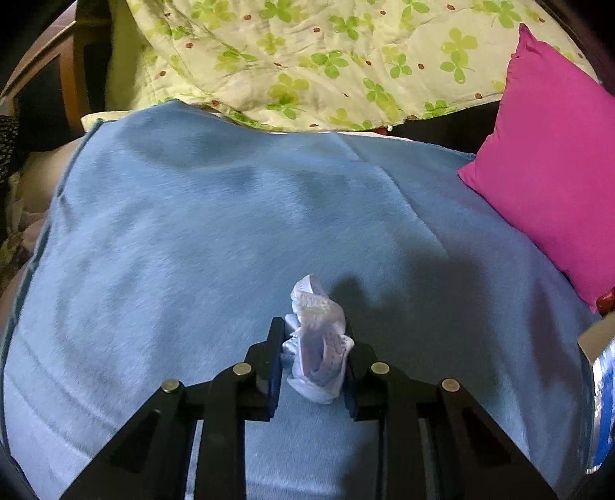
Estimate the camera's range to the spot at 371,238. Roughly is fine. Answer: The camera is 21 centimetres from the spot at 371,238.
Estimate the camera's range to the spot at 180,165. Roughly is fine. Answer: The camera is 26 centimetres from the spot at 180,165.
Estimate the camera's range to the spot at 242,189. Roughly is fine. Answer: The camera is 24 centimetres from the spot at 242,189.
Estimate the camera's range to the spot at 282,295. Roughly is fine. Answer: The camera is 17 centimetres from the spot at 282,295.
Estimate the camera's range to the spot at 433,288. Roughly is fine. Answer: The camera is 17 centimetres from the spot at 433,288.
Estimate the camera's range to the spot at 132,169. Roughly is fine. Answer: The camera is 23 centimetres from the spot at 132,169.
